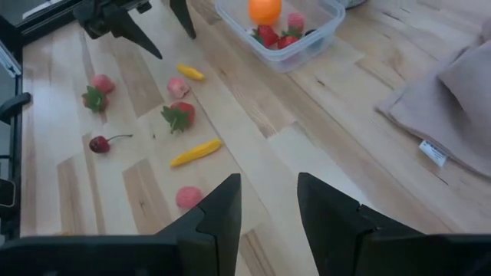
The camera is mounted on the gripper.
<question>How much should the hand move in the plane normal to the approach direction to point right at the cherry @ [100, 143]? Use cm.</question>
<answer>left: 20.8 centimeters, then down: 6.7 centimeters</answer>
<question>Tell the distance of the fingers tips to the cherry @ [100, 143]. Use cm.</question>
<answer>30.6 centimeters</answer>
